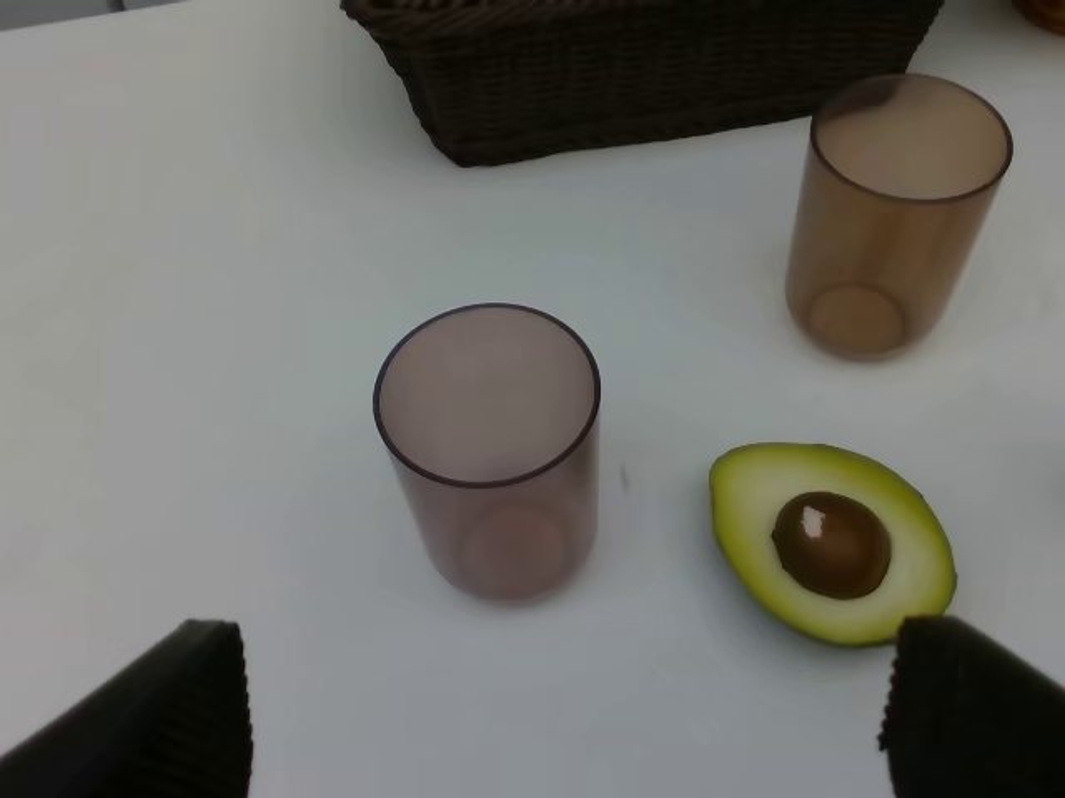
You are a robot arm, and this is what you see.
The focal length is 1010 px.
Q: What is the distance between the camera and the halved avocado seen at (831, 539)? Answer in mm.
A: 341 mm
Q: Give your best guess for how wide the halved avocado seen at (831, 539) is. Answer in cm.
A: 7.6 cm
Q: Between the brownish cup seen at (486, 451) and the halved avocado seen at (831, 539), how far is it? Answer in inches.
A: 5.2 in
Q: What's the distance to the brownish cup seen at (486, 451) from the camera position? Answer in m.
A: 0.396 m
